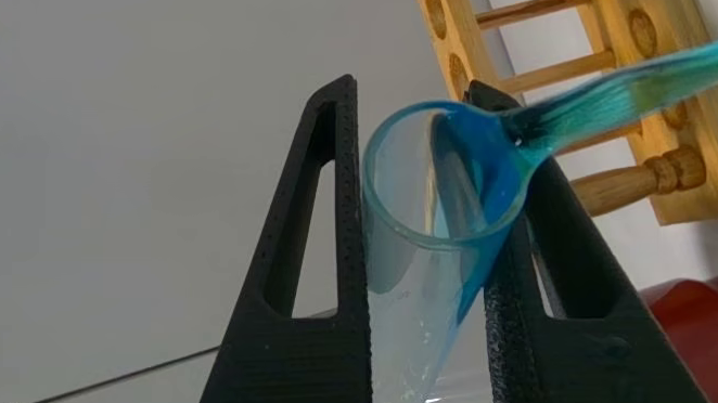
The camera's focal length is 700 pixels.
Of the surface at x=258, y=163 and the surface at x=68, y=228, the surface at x=258, y=163 is lower.
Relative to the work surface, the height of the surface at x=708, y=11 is 0.0 centimeters.
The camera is 14.8 centimeters above the work surface.
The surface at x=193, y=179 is 22.3 centimeters above the work surface.
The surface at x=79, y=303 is 31.0 centimeters above the work surface.
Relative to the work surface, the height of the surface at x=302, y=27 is 12.8 centimeters.
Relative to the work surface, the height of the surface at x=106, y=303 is 29.4 centimeters.
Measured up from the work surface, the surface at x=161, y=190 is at 24.4 centimeters.
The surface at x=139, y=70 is 23.9 centimeters above the work surface.
